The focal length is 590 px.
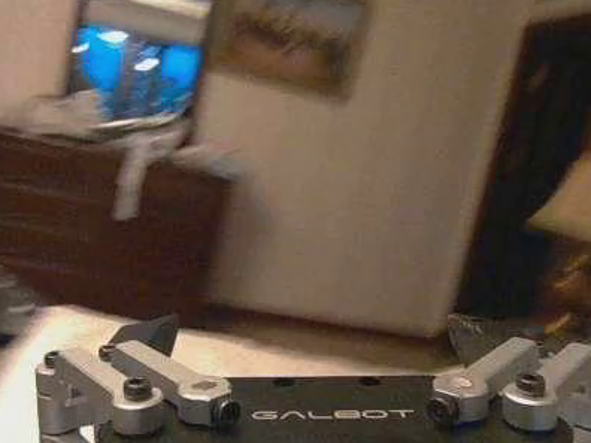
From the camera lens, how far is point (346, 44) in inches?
133.10

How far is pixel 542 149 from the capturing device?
352.3 centimetres

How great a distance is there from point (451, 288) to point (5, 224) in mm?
2629

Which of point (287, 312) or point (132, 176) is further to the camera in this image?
point (287, 312)

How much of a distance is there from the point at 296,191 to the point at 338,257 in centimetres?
49.5

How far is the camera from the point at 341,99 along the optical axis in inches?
135.94

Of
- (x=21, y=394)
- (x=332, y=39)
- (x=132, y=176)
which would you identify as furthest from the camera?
(x=332, y=39)

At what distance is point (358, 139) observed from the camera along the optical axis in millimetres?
3527

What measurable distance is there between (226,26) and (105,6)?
649mm

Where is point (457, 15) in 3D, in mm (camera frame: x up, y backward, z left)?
(1242, -3494, -976)

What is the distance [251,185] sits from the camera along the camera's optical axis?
11.314 ft

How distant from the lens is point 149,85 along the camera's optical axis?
10.381ft

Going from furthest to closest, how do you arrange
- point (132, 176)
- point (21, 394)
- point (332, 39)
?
1. point (332, 39)
2. point (132, 176)
3. point (21, 394)

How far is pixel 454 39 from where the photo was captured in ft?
11.553

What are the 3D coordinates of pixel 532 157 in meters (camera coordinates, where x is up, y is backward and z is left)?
(0.388, -3.533, -1.418)

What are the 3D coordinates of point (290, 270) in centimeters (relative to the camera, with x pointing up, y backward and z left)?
(-29.6, -361.1, 3.2)

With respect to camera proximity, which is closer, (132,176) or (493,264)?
(132,176)

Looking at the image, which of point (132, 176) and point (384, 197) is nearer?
point (132, 176)

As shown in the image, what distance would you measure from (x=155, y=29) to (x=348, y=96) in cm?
116.1

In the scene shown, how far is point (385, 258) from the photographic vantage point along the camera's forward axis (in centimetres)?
372.7

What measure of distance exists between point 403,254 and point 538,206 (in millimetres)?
845

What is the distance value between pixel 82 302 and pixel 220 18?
1673 mm

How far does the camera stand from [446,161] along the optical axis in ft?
12.067
